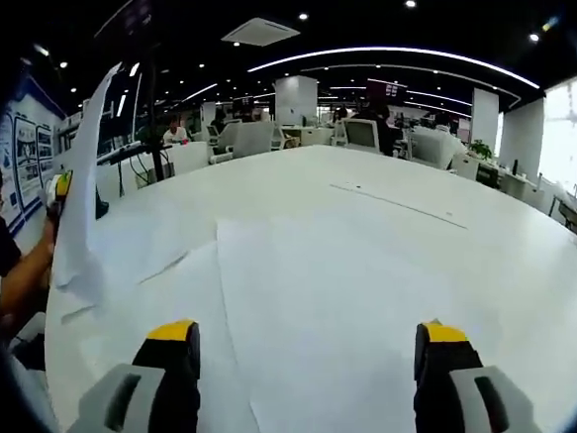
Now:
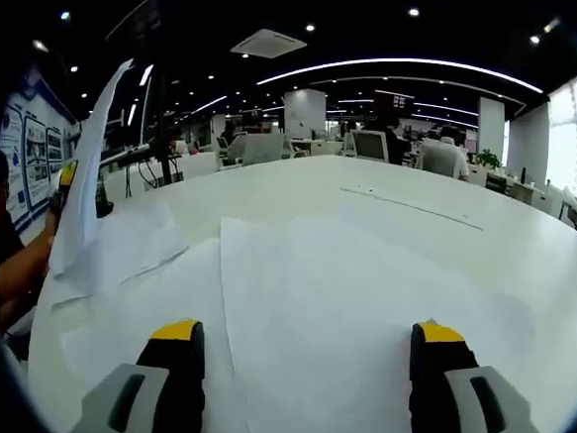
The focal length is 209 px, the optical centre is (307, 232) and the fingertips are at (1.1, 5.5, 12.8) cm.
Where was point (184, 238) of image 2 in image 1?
[182, 241]
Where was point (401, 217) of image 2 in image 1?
[389, 218]
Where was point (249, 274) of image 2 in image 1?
[246, 279]
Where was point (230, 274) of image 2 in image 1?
[228, 279]
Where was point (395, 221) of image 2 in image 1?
[383, 222]
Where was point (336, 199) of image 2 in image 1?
[327, 196]
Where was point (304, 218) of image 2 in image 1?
[295, 220]
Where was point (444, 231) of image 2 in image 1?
[430, 233]
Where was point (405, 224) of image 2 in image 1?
[392, 225]
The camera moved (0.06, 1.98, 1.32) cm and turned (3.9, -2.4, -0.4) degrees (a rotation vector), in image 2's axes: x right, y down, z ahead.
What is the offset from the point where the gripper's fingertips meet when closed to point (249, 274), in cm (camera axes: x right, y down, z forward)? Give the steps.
Same point in image 1: (246, 279)
Lens distortion: small
Without the rotation = (246, 279) rotated by (-3.9, 2.4, 0.4) degrees = (254, 293)
Shift in y = 293 − 274 = 19 px
Pixels from centre = 293 − 232 = 61 px
Depth = (focal length × move down − pixels from centre × move ahead) ÷ shift = (209 × 1.98 − 61 × 1.32) ÷ 19 = (413.82 − 80.52) ÷ 19 = 333.3 ÷ 19 = 17.5 cm
Right of the camera ≈ -5.1 cm
Down from the camera ≈ 3.7 cm
From the fingertips = (right, down, depth) − fingertips = (-5.1, 3.7, 17.5) − (1.1, 5.5, 12.8) = (-6.2, -1.8, 4.7) cm
Between the fingers? no
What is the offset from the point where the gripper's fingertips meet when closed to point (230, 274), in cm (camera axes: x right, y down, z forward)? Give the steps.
Same point in image 1: (228, 279)
Lens distortion: small
Without the rotation = (228, 279) rotated by (-3.9, 2.4, 0.4) degrees = (236, 293)
Shift in y = 293 − 274 = 19 px
Pixels from centre = 293 − 232 = 61 px
Depth = (focal length × move down − pixels from centre × move ahead) ÷ shift = (209 × 1.98 − 61 × 1.32) ÷ 19 = (413.82 − 80.52) ÷ 19 = 333.3 ÷ 19 = 17.5 cm
Right of the camera ≈ -6.9 cm
Down from the camera ≈ 3.8 cm
From the fingertips = (right, down, depth) − fingertips = (-6.9, 3.8, 17.5) − (1.1, 5.5, 12.8) = (-8.0, -1.7, 4.7) cm
Between the fingers? no
